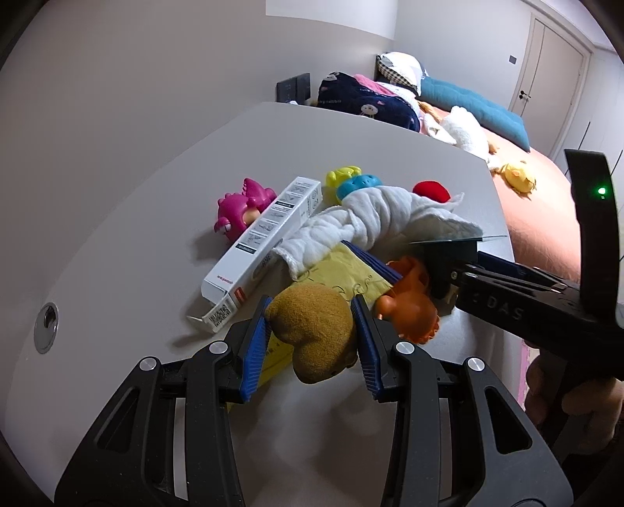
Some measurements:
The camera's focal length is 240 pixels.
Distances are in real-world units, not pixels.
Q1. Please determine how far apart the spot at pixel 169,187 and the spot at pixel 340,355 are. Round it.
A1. 0.29m.

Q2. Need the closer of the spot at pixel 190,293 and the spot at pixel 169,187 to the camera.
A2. The spot at pixel 190,293.

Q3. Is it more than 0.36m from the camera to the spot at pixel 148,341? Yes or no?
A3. No.

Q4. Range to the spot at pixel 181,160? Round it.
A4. 0.31m.

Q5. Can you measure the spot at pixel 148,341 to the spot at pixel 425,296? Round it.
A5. 0.22m.

